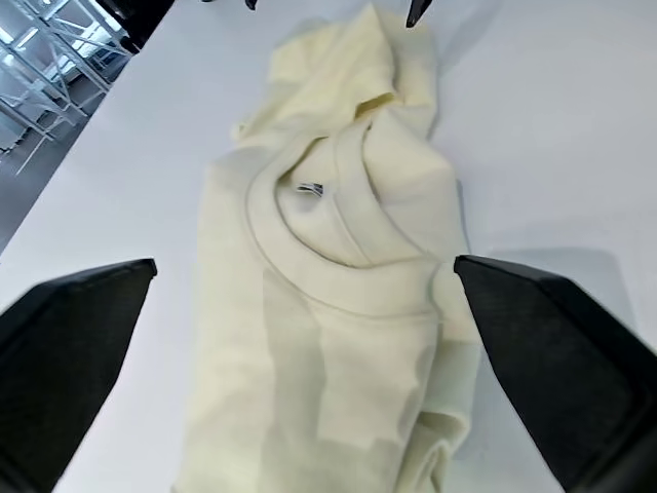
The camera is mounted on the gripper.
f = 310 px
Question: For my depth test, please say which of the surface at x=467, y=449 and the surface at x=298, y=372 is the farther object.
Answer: surface at x=298, y=372

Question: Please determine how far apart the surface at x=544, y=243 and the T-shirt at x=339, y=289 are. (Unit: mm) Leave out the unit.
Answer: 84

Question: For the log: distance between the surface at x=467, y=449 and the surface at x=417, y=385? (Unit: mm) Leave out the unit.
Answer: 28

